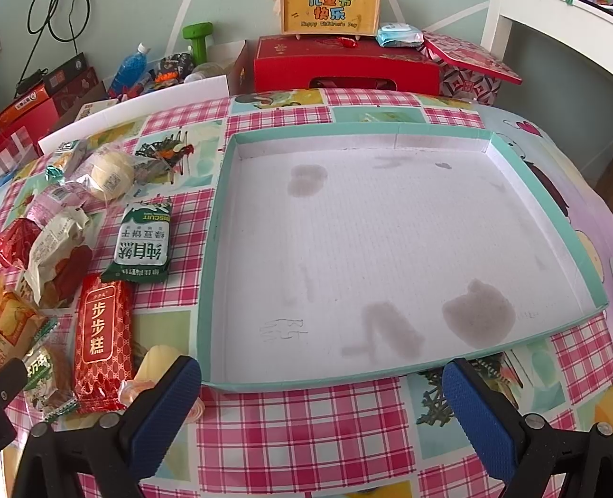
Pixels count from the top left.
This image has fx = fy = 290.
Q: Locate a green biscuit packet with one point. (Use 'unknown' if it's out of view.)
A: column 143, row 245
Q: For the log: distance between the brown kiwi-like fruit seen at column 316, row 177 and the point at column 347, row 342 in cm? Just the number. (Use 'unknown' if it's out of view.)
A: unknown
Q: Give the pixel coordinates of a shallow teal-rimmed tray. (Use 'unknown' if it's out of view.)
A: column 215, row 242
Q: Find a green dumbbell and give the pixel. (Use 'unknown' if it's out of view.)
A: column 198, row 36
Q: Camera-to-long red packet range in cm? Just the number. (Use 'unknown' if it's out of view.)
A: 17
